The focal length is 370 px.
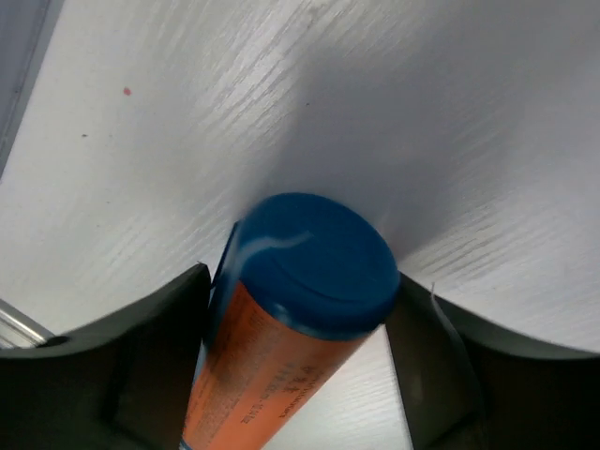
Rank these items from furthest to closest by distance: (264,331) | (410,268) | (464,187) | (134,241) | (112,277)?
(112,277) → (134,241) → (410,268) → (464,187) → (264,331)

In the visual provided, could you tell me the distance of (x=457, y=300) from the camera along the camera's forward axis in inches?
5.80

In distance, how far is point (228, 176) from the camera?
14.1cm

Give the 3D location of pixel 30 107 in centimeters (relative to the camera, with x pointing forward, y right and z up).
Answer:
(14.5, -10.9, 4.9)

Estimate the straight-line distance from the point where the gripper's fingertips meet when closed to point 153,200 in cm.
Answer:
7.0

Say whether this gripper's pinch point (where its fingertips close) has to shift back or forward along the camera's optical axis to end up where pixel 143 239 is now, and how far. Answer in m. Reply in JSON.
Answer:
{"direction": "forward", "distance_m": 0.024}

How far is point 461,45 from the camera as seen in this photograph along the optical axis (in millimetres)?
97

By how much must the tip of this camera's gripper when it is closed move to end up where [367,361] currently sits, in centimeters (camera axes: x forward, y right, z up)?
(3.5, 3.5, -4.8)

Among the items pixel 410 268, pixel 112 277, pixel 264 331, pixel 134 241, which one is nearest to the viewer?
pixel 264 331

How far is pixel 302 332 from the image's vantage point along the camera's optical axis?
96 mm

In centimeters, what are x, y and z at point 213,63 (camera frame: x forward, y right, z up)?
(11.7, -2.8, 5.3)

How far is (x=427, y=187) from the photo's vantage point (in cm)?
12.3

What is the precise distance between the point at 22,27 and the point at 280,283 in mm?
130

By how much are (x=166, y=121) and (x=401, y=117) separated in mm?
83

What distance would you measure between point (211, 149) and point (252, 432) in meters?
0.106

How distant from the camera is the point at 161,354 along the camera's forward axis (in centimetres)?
9.5

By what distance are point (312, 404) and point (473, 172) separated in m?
0.170

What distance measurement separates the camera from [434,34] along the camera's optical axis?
9.7 cm

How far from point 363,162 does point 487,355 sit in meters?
0.075

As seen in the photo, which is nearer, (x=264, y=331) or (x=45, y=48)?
(x=264, y=331)

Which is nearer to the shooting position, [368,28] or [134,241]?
[368,28]

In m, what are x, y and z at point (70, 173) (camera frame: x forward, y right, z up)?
(0.161, -0.102, 0.024)

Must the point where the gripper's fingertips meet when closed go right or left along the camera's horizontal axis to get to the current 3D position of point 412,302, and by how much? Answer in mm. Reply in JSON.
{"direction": "right", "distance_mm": 35}

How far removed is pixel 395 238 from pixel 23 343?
28.9 centimetres

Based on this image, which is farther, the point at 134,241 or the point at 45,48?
the point at 134,241

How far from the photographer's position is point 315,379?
11.3 cm

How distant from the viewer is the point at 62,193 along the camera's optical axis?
169mm
